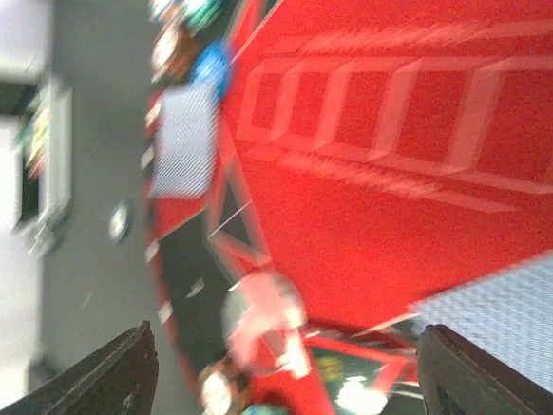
[INFO] greater camera distance (the surface at (454,230), the surface at (384,189)): surface at (384,189)
[INFO] camera range to the surface at (153,253) (millimeters): 345
[INFO] measured depth of the surface at (12,251) (millimeters): 676
